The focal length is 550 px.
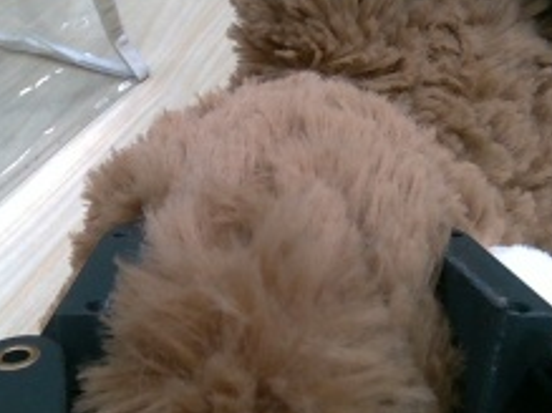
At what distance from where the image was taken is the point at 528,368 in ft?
0.252

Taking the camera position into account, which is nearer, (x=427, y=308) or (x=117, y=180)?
(x=427, y=308)

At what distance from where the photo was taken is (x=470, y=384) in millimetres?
80

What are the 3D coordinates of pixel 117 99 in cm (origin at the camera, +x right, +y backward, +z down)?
(-9.3, -31.6, -6.3)

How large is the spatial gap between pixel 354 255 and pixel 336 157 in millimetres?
22

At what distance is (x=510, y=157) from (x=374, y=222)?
0.307ft

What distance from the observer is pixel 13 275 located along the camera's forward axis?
0.750ft

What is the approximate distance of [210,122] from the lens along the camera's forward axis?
4.75 inches

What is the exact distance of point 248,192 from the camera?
0.301ft

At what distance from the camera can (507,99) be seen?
0.559 feet

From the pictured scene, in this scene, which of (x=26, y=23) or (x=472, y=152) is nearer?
(x=472, y=152)

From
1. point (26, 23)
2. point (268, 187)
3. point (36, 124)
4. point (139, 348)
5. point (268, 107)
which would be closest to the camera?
point (139, 348)

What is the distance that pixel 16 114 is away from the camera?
12.22 inches

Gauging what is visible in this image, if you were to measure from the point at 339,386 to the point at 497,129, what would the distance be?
120 millimetres

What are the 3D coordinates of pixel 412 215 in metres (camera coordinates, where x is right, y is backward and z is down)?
(0.023, -0.094, 0.002)

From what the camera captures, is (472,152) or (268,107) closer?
(268,107)

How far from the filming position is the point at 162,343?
0.234 feet

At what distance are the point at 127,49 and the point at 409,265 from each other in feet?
0.901

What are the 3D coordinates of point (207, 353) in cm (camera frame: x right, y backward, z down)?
(-0.9, -7.1, 1.9)

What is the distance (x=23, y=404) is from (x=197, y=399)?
20 mm

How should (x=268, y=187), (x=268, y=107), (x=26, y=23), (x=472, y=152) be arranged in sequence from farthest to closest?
(x=26, y=23) > (x=472, y=152) > (x=268, y=107) > (x=268, y=187)

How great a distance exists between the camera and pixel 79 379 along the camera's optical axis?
0.225ft
